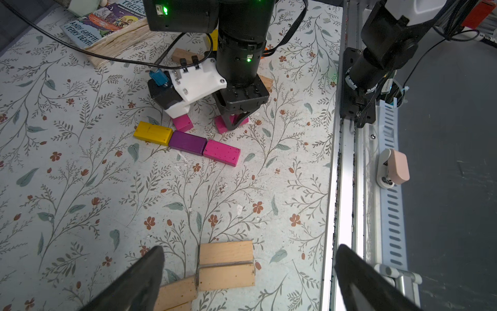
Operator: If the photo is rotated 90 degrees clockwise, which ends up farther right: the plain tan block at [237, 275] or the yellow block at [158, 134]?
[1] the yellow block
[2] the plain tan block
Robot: 1
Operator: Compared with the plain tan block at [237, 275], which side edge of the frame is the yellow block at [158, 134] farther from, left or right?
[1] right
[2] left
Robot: 1
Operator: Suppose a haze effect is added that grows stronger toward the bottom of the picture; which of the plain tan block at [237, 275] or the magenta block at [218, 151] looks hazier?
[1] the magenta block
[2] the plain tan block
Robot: 2
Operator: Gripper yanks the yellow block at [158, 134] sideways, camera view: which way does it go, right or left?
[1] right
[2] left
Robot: 1
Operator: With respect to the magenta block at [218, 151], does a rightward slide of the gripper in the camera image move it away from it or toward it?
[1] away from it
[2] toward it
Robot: 1
